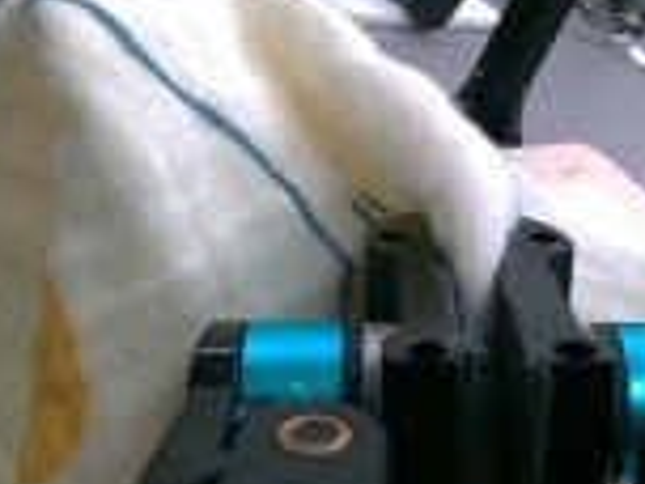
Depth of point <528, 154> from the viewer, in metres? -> ~0.844 metres.
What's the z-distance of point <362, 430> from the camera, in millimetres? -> ~71 millimetres.
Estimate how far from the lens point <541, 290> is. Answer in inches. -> ~3.6 inches.
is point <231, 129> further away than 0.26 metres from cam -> No.
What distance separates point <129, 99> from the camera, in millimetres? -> ~117 millimetres.
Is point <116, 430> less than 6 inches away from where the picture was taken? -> Yes.
